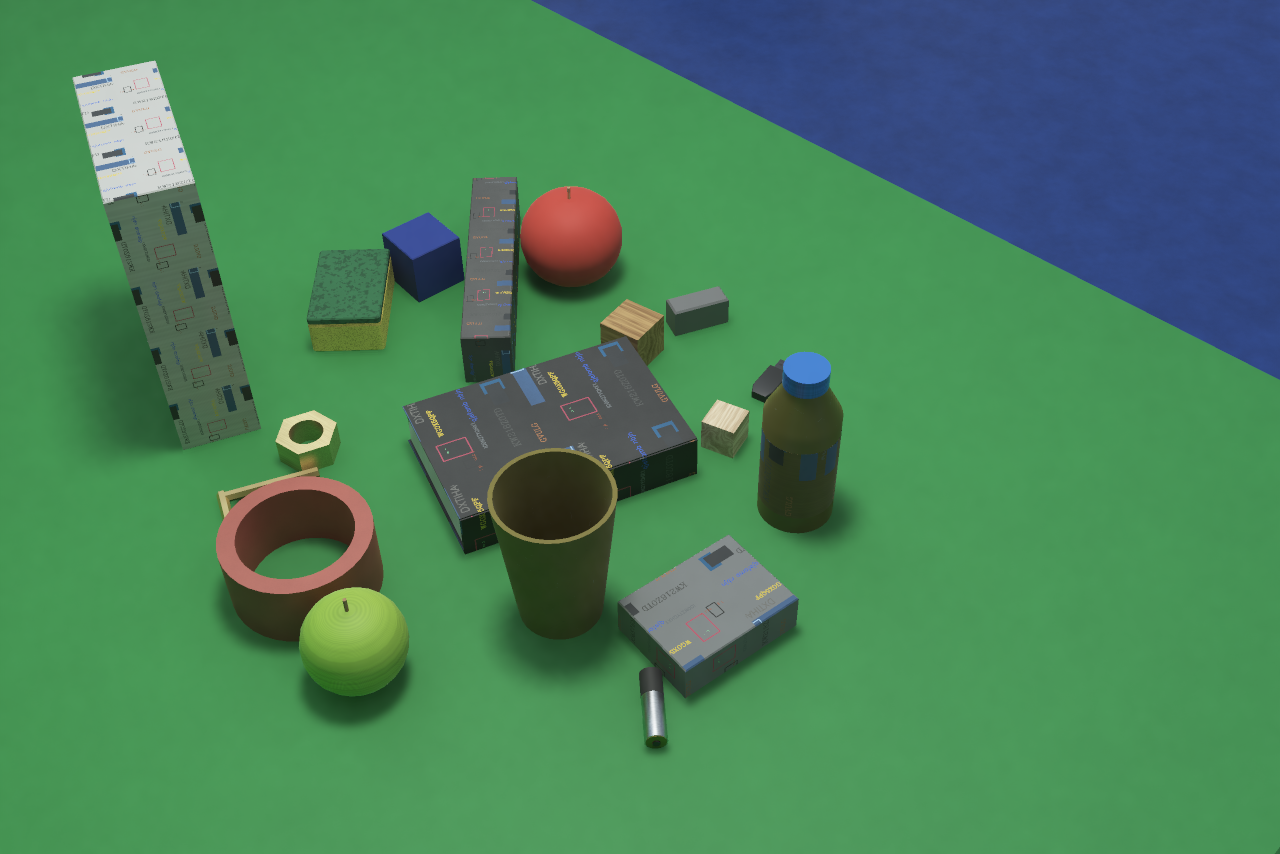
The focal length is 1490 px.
If you measured straight from the block at (697, 311) to the battery at (653, 708) with a ruler, what would you get? (Unit: cm) Round it. Say it as you would aloud.
=> Thirty-six centimetres.
What distance separates the book at (544, 413) from the camera? (Unit: cm) Round it. Say it as you would aloud.
=> One hundred four centimetres.
What's the camera's distance to the cube at (636, 329)? (Unit: cm) Round it. Say it as you would aloud.
=> One hundred ten centimetres.
Estimate depth: the block at (697, 311). (Unit: cm) Round it. Say it as you would aloud.
=> One hundred fourteen centimetres.
What margin of depth does the spot at pixel (281, 430) have over the spot at pixel (675, 644)? (Unit: cm) Round it. Say it as you would aloud.
=> Fifteen centimetres.
I'd like the distance from the camera to the spot at pixel (615, 77). (Unit: cm) Round it. Say it as you would aloud.
=> One hundred forty-two centimetres.
Estimate how far from the lens the battery at (653, 708) is. (Unit: cm) Round it. Say it as you would aloud.
=> Eighty-nine centimetres.
